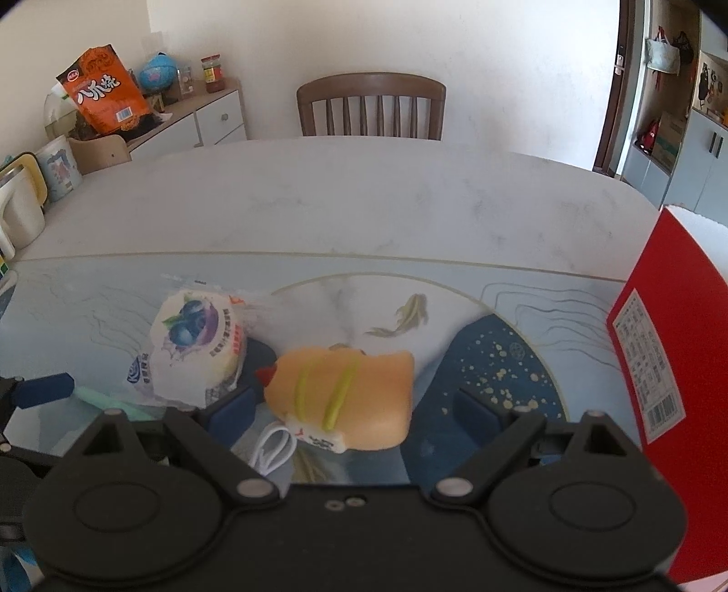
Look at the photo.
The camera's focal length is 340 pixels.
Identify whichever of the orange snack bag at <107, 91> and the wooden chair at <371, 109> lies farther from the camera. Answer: the wooden chair
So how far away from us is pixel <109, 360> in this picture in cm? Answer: 21.0 centimetres
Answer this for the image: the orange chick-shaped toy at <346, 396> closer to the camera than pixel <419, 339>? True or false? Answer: true
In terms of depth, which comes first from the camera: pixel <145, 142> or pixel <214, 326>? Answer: pixel <214, 326>
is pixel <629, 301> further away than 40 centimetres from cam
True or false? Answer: false
